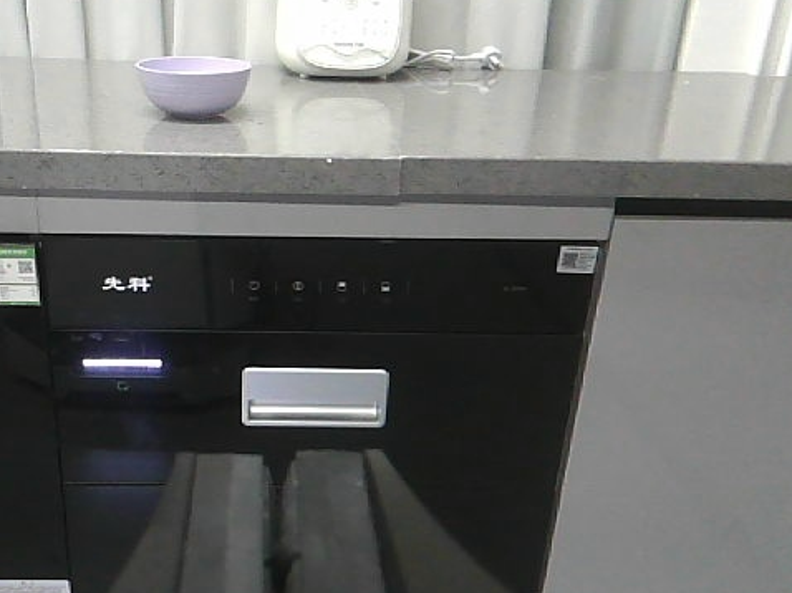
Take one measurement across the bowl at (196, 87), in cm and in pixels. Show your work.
True size ≈ 11.5 cm
Endpoints: (143, 87), (244, 87)
Apparent size = 244 − 143 = 101 px
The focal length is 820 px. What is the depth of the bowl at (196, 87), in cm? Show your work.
Depth = focal length × true size ÷ apparent size = 820 × 11.5 ÷ 101 = 93.4 cm
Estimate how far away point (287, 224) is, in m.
0.85
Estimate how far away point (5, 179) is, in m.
0.82
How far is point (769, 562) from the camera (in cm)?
102.8
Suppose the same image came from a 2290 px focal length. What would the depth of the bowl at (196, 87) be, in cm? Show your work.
Depth = focal length × true size ÷ apparent size = 2290 × 11.5 ÷ 101 = 260.7 cm
